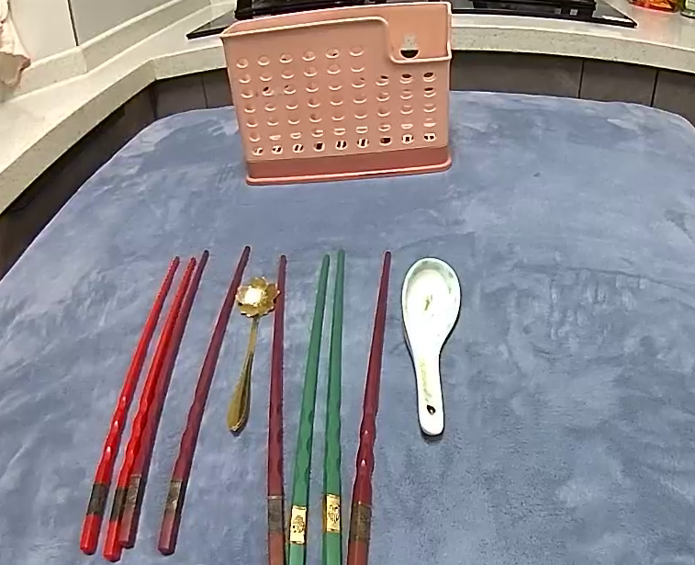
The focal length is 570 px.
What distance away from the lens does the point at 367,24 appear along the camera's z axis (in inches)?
16.46

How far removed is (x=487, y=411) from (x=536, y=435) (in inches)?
1.16

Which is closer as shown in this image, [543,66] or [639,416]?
[639,416]

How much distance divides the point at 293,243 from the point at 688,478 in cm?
31.2

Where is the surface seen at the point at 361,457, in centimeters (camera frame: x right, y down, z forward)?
(0.6, 8.4, 26.7)

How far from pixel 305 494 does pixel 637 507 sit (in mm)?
158

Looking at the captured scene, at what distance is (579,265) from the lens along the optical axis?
0.369m

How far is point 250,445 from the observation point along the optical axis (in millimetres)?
287

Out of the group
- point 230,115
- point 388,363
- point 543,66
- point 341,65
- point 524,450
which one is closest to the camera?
point 524,450

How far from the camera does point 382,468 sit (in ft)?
0.868

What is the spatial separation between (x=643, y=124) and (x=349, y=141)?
0.345 metres

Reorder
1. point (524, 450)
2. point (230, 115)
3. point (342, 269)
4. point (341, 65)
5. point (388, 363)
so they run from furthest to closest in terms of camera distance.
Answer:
1. point (230, 115)
2. point (341, 65)
3. point (342, 269)
4. point (388, 363)
5. point (524, 450)

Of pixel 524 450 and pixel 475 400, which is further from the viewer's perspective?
pixel 475 400

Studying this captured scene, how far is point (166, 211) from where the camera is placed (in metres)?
0.510

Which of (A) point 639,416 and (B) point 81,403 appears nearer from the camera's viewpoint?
(A) point 639,416

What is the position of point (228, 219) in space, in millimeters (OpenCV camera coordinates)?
(-102, -56, 476)

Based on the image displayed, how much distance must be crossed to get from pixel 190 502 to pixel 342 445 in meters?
0.084

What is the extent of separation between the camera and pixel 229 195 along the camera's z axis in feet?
1.678

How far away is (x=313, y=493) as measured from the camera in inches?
10.17

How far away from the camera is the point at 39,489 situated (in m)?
0.285

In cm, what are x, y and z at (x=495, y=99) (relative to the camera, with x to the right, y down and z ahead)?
(16.2, -22.1, 63.4)

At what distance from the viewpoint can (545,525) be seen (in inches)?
8.82

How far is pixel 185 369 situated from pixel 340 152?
9.46 inches
